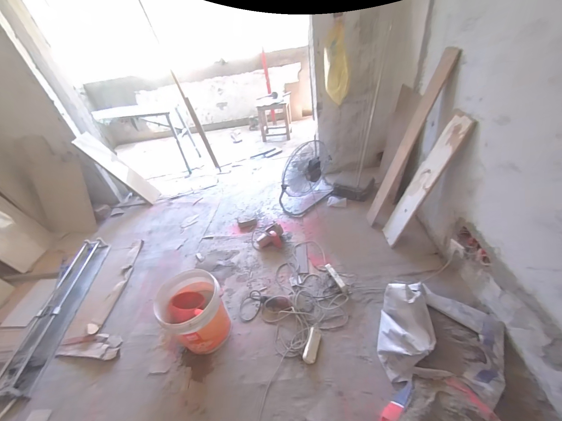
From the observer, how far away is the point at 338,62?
1572mm

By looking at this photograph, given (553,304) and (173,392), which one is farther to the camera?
(173,392)

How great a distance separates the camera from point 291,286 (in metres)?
1.53

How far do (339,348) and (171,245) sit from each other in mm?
1304

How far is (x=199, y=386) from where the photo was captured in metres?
1.22

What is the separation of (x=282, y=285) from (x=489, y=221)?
1.05 m

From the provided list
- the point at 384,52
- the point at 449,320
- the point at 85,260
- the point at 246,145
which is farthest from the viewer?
the point at 246,145

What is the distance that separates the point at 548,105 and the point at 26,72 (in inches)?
105.48

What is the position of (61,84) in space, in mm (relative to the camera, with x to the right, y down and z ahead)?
(-1530, -879, 1842)

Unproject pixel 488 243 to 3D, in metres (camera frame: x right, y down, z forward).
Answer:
(0.903, 0.145, 1.150)

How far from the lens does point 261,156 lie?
2.56m

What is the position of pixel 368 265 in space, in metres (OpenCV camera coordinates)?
(0.512, 0.323, 1.545)

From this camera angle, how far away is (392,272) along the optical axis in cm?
149.4

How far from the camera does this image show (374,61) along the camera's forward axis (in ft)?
5.38

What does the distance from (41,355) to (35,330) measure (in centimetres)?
13.4

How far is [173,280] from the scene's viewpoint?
126.6 centimetres

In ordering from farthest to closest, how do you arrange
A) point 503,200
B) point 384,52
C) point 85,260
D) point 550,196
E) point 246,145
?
point 246,145 → point 85,260 → point 384,52 → point 503,200 → point 550,196

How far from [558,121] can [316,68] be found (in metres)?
1.26

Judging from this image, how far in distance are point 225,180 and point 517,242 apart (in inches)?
79.38

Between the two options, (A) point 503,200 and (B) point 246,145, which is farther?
(B) point 246,145

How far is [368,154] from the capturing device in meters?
1.80

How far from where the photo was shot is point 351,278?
151.4 cm

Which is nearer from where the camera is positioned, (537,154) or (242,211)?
(537,154)
